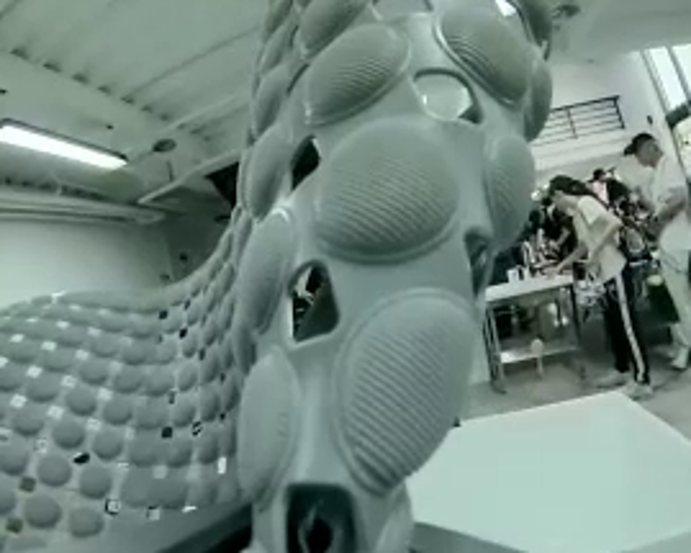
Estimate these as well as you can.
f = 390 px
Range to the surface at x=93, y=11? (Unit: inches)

63.5 in

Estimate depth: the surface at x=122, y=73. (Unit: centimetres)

222.2 cm

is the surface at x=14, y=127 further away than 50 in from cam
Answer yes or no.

yes

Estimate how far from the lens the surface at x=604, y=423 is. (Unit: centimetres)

103.3 cm

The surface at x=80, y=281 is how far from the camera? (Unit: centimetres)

361.3 cm

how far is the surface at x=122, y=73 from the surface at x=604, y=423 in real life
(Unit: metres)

3.143 m

